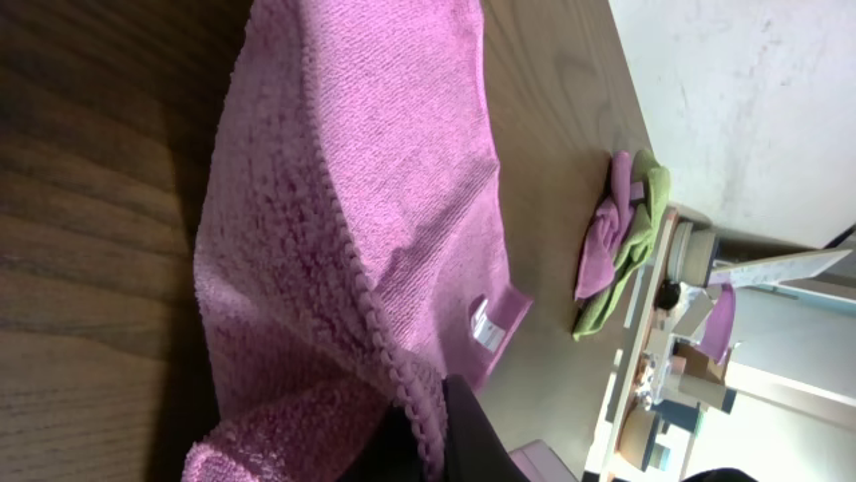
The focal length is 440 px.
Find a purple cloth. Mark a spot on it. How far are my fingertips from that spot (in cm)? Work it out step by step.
Where the fingertips would meet: pixel (427, 395), depth ≈ 9.5 cm
Purple cloth: pixel (613, 214), depth ≈ 53.1 cm
Forward = object depth - fingertip depth = 53.1 - 9.5 = 43.6 cm
Right of the fingertips ≈ 22.3 cm
Down from the fingertips ≈ -6.7 cm
Distance = √(forward² + right² + down²) = √(43.6² + 22.3² + (-6.7)²) = 49.4 cm
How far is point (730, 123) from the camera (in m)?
0.685
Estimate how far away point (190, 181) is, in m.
0.141
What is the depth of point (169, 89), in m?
0.130
